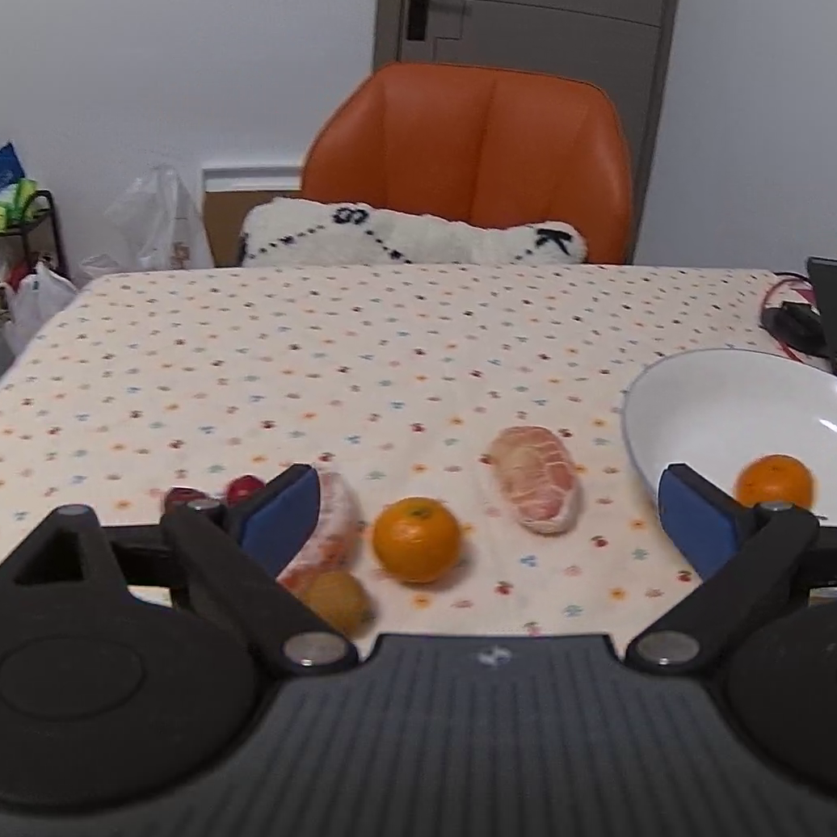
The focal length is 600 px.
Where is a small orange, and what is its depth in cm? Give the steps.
Position in the image: (415, 532)
Edges: (385, 508), (448, 570)
Size in pixels = sqrt((448 - 385)**2 + (570 - 508)**2) = 88 px
Physical size ~ 3.8 cm
Depth = focal length * physical size / size in pixels = 600 * 3.8 / 88 = 25.9 cm
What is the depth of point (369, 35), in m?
1.475
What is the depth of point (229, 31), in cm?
137.4
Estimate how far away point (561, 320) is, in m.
0.480
